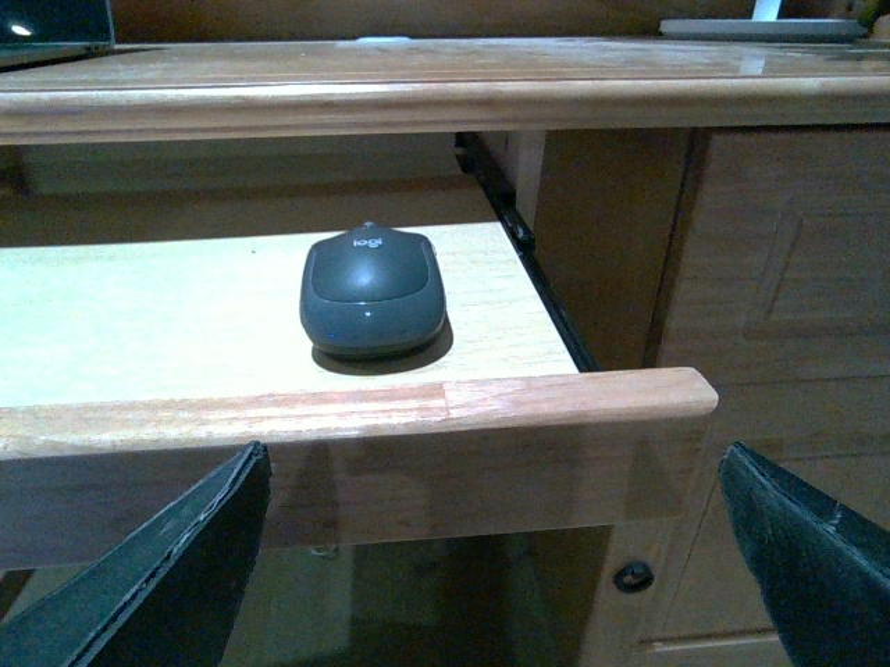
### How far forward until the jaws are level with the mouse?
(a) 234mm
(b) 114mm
(b)

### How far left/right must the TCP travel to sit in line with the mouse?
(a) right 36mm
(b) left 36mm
(b)

